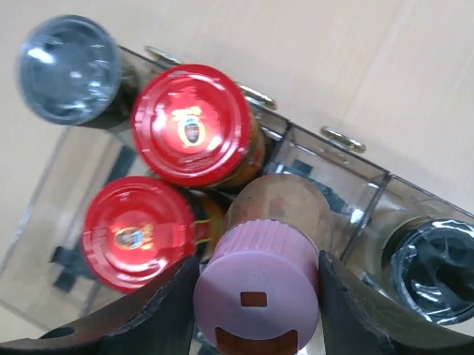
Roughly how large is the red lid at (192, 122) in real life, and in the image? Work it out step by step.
True size ≈ 6.4 cm
Endpoints: (192, 65), (192, 185)
Size in pixels = 185 − 65 = 120 px
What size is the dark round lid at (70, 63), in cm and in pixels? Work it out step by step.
True size ≈ 6.1 cm
Endpoints: (70, 15), (70, 125)
Size in pixels = 125 − 15 = 110 px
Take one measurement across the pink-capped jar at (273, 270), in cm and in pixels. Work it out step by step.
True size ≈ 3.9 cm
Endpoints: (218, 246), (317, 289)
Size in pixels = √((317 − 218)² + (289 − 246)²) = 108 px
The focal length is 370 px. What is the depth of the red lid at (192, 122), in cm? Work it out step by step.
Distance from the camera = focal length × true size ÷ size in pixels = 370 × 6.4 ÷ 120 = 19.7 cm
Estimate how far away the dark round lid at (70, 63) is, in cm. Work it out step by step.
Distance from the camera = focal length × true size ÷ size in pixels = 370 × 6.1 ÷ 110 = 20.5 cm
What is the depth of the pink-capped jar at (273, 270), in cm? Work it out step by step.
Distance from the camera = focal length × true size ÷ size in pixels = 370 × 3.9 ÷ 108 = 13.4 cm
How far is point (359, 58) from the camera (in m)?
0.32
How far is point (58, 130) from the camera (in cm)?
35.0
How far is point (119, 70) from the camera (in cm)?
20.5
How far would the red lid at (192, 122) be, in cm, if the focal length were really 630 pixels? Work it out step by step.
Distance from the camera = focal length × true size ÷ size in pixels = 630 × 6.4 ÷ 120 = 33.6 cm
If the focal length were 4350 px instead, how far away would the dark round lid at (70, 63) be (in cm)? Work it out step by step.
Distance from the camera = focal length × true size ÷ size in pixels = 4350 × 6.1 ÷ 110 = 241.2 cm
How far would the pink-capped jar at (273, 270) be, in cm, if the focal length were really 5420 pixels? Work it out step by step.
Distance from the camera = focal length × true size ÷ size in pixels = 5420 × 3.9 ÷ 108 = 195.7 cm
